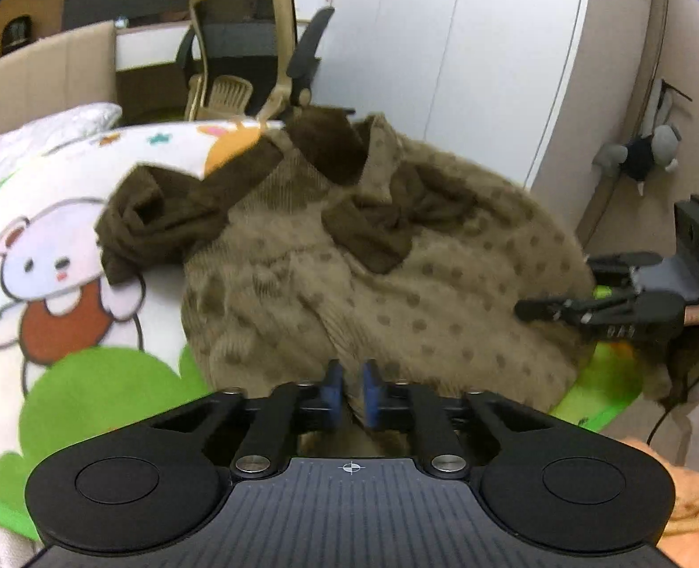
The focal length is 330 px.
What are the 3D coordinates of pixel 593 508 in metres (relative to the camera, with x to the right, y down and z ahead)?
(0.044, 0.040, 0.037)

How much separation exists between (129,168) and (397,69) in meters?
0.91

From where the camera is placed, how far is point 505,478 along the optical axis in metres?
0.05

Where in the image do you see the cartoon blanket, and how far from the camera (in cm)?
(83, 340), 17.1 cm

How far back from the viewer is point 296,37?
70.1cm

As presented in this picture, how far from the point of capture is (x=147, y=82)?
1085 millimetres

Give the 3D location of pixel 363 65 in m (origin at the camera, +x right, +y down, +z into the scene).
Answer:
(0.048, -0.814, 1.051)

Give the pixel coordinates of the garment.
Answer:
(394,283)

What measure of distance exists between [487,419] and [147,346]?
195 mm

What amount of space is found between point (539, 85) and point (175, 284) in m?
0.79

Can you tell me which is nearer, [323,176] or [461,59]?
[323,176]

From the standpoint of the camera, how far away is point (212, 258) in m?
0.23

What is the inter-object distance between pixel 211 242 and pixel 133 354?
3.95 inches

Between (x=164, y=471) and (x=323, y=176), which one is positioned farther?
(x=323, y=176)

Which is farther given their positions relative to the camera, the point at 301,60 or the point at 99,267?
the point at 301,60

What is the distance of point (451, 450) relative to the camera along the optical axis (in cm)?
6.2

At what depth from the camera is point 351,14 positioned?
100.2cm

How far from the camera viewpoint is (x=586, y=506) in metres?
0.04

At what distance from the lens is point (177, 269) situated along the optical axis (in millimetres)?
239
